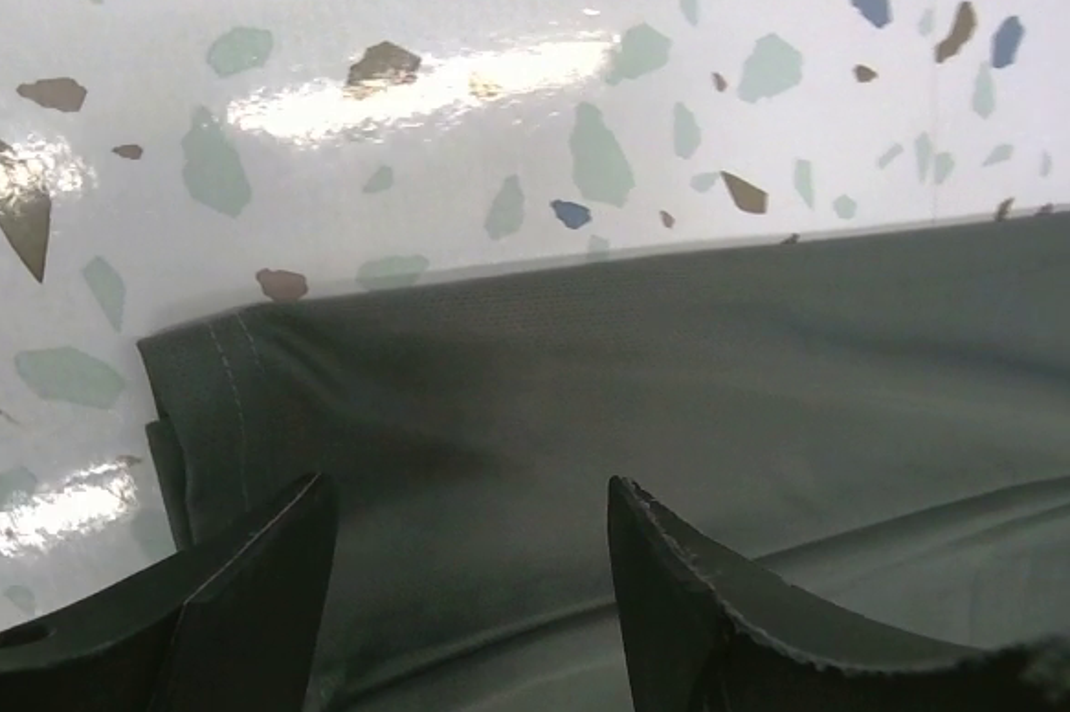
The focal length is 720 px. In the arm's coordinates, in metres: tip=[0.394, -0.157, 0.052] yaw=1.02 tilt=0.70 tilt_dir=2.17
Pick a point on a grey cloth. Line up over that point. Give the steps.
Grey cloth: pixel (810, 397)
Spot straight below the gripper: (428, 438)
Error right in the picture ≈ 0.122 m
Error up in the picture ≈ 0.001 m
Picture right, in the arm's axes = (cos(yaw), sin(yaw)) = (cos(1.02), sin(1.02)) = (0.523, 0.852)
Picture up, in the arm's axes = (-sin(yaw), cos(yaw)) = (-0.852, 0.523)
Move = error right × picture right + error up × picture up = 0.122 × (0.523, 0.852) + 0.001 × (-0.852, 0.523) = (0.063, 0.104) m
Target = tip + move = (0.394, -0.157) + (0.063, 0.104) = (0.457, -0.053) m
Distance to move = √(0.063² + 0.104²) = 0.122 m
Lined up to begin with (within 0.02 m)? 0.122 ≥ 0.02, so no
